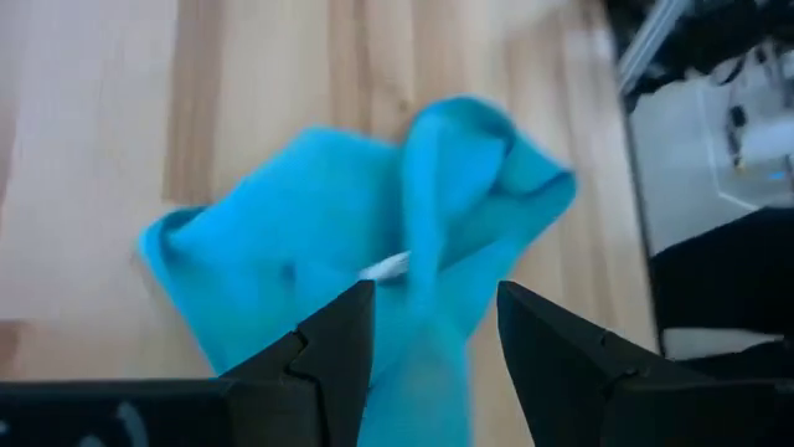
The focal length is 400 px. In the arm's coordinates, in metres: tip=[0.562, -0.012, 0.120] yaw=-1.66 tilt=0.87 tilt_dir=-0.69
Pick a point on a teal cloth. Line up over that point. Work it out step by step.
Teal cloth: pixel (450, 199)
Going straight down, the gripper lands at: (308, 325)
Error right in the image ≈ 0.064 m
Error up in the image ≈ 0.067 m
Image right, in the arm's axes = (cos(yaw), sin(yaw)) = (cos(-1.66), sin(-1.66)) = (-0.089, -0.996)
Image up, in the arm's axes = (-sin(yaw), cos(yaw)) = (0.996, -0.089)
Move = error right × image right + error up × image up = 0.064 × (-0.089, -0.996) + 0.067 × (0.996, -0.089) = (0.061, -0.070) m
Target = tip + move = (0.562, -0.012) + (0.061, -0.070) = (0.623, -0.082) m
Distance to move = √(0.061² + (-0.070)²) = 0.093 m
Lined up before moving (within 0.02 m)? 0.093 ≥ 0.02, so no
